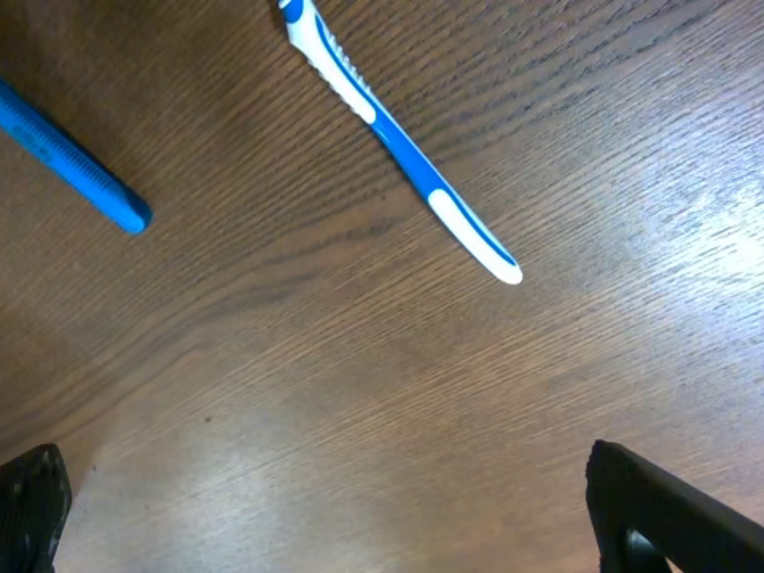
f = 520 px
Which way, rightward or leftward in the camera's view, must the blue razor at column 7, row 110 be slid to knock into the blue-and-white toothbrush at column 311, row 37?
Rightward.
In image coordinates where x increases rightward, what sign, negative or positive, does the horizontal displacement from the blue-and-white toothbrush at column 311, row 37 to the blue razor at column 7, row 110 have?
Negative.
